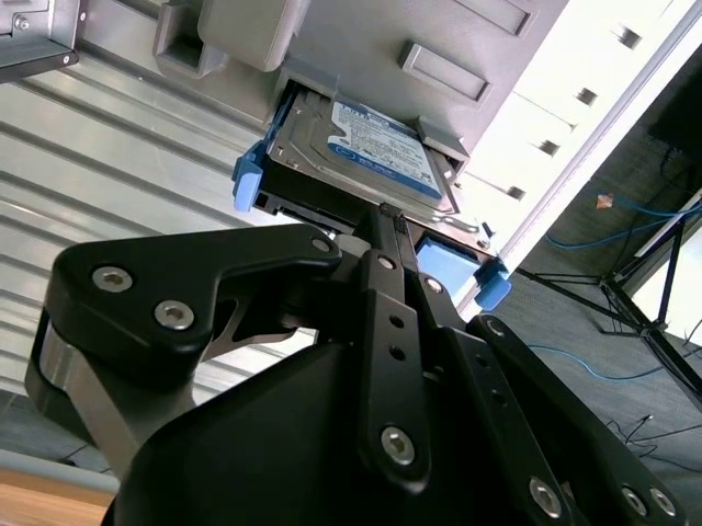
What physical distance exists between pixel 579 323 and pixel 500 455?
1.597 meters

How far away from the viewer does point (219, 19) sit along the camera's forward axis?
14.2cm

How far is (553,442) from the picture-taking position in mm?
91

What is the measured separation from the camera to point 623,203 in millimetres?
1232

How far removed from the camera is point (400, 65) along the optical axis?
0.897ft

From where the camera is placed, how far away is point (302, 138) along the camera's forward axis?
0.182 metres

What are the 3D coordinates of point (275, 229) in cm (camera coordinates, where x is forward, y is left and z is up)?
(10.7, 1.8, 0.8)

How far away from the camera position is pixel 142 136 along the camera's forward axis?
12.18 inches

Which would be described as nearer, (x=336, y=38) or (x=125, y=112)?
(x=336, y=38)

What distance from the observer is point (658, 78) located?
28.7 cm

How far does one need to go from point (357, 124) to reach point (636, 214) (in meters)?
1.309

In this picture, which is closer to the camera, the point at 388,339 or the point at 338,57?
the point at 388,339

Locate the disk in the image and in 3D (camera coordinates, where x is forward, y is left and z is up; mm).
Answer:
[362,148], at (209, -6, 54)

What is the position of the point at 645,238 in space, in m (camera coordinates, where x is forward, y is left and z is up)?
(1.276, -0.878, 0.066)

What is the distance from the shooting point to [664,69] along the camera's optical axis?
284 mm

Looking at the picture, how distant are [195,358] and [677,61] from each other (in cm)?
35.1

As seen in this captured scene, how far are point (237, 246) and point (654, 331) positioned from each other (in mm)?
1204

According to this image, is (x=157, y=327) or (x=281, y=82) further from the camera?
(x=281, y=82)
